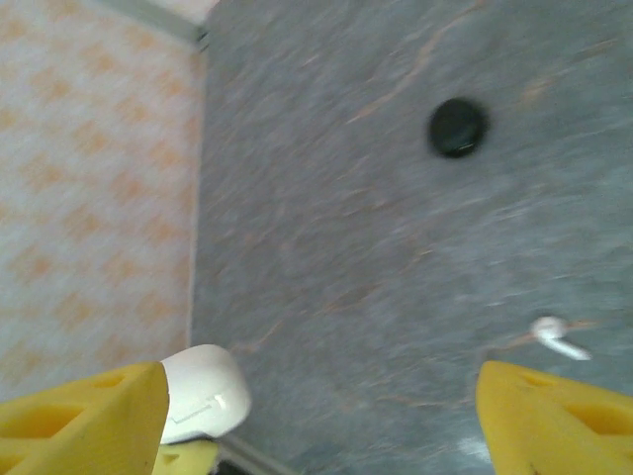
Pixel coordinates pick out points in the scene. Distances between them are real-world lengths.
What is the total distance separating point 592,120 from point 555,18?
8.4 centimetres

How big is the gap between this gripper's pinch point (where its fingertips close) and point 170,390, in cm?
8.9

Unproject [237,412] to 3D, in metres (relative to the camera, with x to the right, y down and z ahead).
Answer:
(-0.035, 0.076, 0.165)

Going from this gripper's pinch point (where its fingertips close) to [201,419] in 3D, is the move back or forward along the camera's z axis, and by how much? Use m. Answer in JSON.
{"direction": "forward", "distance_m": 0.064}

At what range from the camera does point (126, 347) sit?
0.662 m

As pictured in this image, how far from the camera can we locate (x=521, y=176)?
284 mm

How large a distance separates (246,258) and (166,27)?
50.8cm

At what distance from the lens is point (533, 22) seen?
0.943ft

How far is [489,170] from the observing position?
30.2 centimetres

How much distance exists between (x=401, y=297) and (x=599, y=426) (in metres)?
0.283

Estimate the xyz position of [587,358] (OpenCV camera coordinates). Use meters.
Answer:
(0.171, 0.079, 0.244)

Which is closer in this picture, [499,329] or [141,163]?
[499,329]

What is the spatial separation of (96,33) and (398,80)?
580 mm

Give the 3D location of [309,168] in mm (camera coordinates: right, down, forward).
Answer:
(-14, -78, 460)

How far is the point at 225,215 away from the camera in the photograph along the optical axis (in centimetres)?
59.6

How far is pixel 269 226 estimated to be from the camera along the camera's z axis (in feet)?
1.672

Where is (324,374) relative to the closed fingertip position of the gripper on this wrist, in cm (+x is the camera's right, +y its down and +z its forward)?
(0.4, 11.5, 31.9)

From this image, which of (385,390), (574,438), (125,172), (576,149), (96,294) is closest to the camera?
(574,438)

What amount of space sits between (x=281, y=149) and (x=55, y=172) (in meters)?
0.384

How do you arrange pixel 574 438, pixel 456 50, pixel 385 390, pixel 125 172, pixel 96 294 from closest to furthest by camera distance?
pixel 574 438 → pixel 456 50 → pixel 385 390 → pixel 96 294 → pixel 125 172

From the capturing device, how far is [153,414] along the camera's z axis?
0.283ft

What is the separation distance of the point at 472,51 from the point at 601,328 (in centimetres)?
23.2

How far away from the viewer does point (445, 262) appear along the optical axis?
1.058 ft

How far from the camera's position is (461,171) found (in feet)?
1.047

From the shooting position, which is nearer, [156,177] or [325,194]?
[325,194]

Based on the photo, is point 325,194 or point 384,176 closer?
point 384,176

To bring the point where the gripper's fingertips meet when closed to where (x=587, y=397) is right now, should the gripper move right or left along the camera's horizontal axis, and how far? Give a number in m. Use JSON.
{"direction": "right", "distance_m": 0.049}
